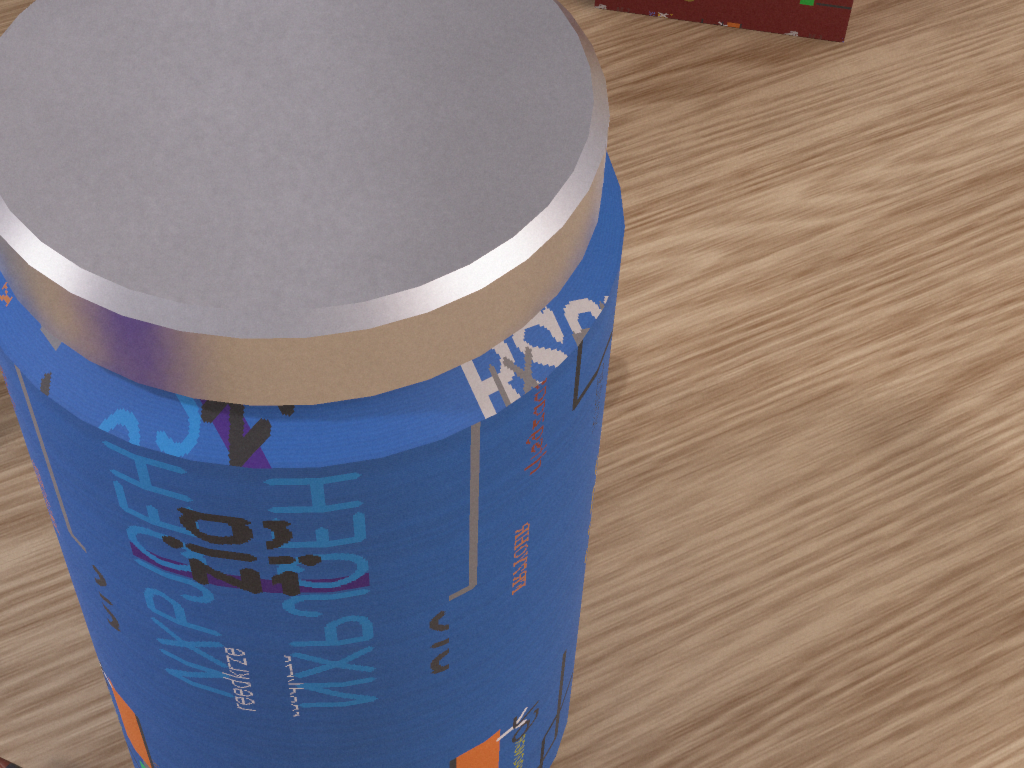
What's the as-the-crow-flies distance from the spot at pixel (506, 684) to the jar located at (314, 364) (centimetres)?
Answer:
8.4
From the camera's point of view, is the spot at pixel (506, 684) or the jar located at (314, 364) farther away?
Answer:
spot at pixel (506, 684)
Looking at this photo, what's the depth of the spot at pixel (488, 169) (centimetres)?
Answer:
18.0
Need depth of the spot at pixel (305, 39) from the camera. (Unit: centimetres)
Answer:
19.3
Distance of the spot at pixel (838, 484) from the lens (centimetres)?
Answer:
33.2
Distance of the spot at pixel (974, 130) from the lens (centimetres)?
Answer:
40.4
